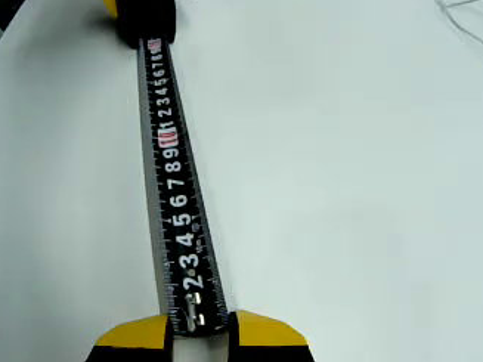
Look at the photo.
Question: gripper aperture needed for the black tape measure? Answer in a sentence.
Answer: The real-world width of the black tape measure is close to 1.0 inches.

